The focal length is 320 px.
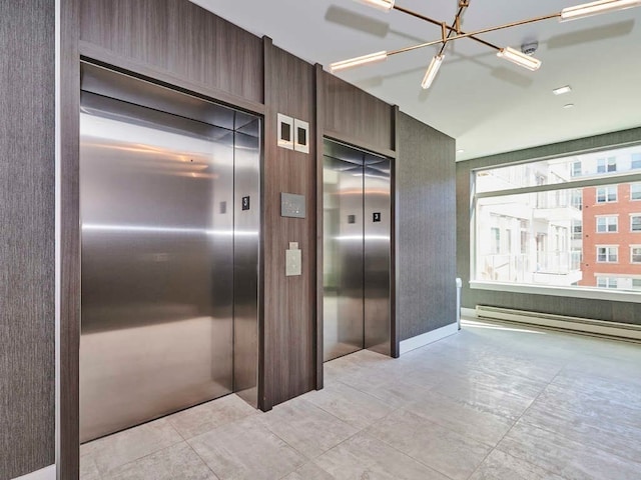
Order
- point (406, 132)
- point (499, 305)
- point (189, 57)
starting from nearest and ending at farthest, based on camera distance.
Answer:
point (189, 57), point (406, 132), point (499, 305)

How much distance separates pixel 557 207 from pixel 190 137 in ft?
20.6

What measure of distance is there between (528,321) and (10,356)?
6.78 metres

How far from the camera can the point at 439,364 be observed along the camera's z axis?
383 centimetres

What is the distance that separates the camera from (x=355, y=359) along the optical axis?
13.1ft

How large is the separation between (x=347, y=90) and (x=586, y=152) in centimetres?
464

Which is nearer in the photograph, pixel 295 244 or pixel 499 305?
pixel 295 244

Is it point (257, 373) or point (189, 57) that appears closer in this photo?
point (189, 57)

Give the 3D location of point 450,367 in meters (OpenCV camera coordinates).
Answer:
(1.52, 1.50, 3.74)

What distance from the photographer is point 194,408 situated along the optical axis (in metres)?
2.78

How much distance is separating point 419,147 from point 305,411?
368cm

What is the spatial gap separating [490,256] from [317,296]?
5014 millimetres

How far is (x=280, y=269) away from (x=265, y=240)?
1.01 feet

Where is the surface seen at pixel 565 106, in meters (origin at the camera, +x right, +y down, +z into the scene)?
(3.14, -1.72, 4.08)

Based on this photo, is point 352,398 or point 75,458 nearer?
point 75,458

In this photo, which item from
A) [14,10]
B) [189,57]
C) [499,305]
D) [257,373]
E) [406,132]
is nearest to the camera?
[14,10]

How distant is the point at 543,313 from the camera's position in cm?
566

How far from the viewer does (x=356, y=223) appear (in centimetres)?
433

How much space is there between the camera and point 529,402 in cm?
290

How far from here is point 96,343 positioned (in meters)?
2.37

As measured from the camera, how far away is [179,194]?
2.79m

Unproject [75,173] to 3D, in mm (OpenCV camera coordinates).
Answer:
(-1404, -382, 1824)

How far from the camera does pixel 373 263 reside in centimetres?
430
